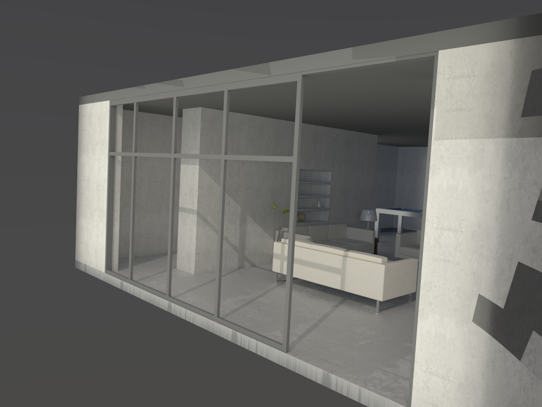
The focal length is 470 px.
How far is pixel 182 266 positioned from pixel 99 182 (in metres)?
1.78

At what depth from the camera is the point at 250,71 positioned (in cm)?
454

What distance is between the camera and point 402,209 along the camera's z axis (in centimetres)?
1210

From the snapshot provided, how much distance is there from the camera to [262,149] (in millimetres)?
7834

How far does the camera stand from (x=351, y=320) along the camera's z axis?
17.3ft

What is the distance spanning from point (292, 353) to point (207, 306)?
1.60m

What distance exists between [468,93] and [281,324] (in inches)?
120

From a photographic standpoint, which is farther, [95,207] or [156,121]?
[156,121]

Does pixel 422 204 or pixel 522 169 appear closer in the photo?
pixel 522 169

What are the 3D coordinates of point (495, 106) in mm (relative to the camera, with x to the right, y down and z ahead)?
(1388, -597, 2900)

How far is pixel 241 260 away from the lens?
7.73 m

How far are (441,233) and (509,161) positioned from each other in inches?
24.8

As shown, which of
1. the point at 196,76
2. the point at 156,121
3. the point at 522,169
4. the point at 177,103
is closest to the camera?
the point at 522,169

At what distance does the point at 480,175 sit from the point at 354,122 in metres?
5.07

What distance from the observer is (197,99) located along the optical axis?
20.1 ft

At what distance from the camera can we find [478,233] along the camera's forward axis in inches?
117

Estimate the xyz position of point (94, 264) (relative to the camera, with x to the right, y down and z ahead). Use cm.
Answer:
(-269, 93, 715)

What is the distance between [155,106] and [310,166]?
307 centimetres

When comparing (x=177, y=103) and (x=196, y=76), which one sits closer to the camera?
(x=196, y=76)

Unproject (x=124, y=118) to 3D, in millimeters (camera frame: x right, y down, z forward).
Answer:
(-2443, -1418, 7834)

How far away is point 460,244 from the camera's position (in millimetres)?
3066

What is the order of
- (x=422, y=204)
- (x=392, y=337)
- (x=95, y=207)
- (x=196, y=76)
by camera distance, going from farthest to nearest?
(x=422, y=204)
(x=95, y=207)
(x=196, y=76)
(x=392, y=337)

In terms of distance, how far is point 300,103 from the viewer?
161 inches
